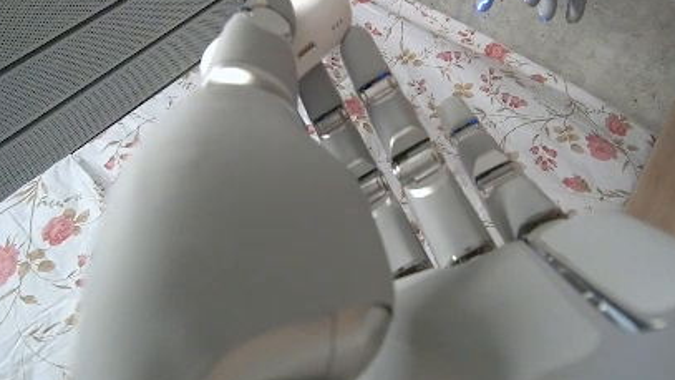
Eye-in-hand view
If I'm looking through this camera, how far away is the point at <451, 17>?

The point at <451, 17> lies at roughly 1021 millimeters from the camera.

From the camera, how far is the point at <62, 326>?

The point at <62, 326> sits 586 millimeters from the camera.

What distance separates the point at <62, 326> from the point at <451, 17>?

A string stretched from the point at <62, 326> to the point at <451, 17> would measure 1068 millimeters.

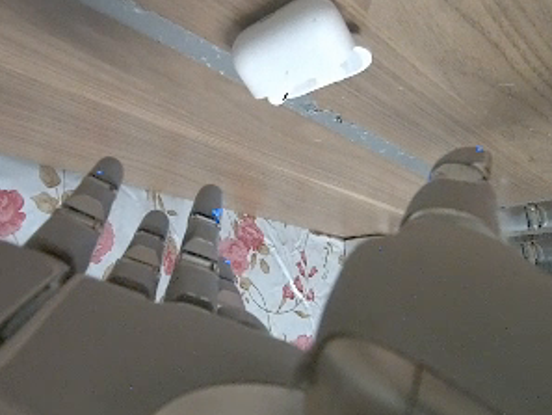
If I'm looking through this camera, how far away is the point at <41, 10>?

The point at <41, 10> lies at roughly 192 millimeters from the camera.

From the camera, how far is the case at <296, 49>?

The case at <296, 49> sits 193 millimeters from the camera.

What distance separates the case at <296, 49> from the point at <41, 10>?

A string stretched from the case at <296, 49> to the point at <41, 10> would measure 126 millimeters.

